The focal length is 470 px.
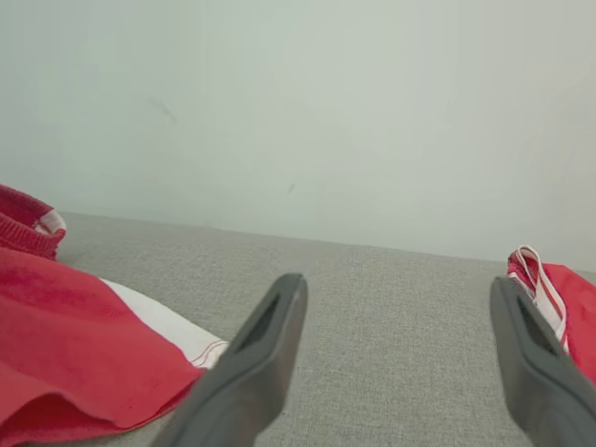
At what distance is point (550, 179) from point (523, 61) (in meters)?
0.154

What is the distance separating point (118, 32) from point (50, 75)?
108 mm

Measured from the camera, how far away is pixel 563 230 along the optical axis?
1.929ft

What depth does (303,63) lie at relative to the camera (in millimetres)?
593

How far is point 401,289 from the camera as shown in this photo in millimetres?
375

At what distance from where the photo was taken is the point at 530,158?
0.567 metres

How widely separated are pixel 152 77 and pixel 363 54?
10.28 inches

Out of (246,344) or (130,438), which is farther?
(130,438)

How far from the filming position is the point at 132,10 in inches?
24.26

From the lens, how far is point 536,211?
1.926ft

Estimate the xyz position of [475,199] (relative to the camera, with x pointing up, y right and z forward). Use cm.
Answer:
(3.4, 23.5, 60.1)

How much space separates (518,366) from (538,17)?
1.868ft

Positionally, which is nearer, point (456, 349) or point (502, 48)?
point (456, 349)

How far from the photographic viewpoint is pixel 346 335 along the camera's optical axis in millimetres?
312

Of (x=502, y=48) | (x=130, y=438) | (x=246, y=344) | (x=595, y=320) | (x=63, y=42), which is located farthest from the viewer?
(x=63, y=42)

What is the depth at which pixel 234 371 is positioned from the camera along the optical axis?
84mm

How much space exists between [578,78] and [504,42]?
0.102 metres

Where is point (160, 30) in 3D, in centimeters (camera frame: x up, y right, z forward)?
(22.7, -15.6, 61.6)

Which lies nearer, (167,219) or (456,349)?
(456,349)

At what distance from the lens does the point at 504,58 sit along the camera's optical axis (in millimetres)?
539

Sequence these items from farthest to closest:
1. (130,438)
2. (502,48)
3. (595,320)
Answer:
(502,48)
(595,320)
(130,438)

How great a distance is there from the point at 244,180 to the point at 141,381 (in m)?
0.424

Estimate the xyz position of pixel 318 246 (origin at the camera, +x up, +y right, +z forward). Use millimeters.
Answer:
(-22, 21, 463)
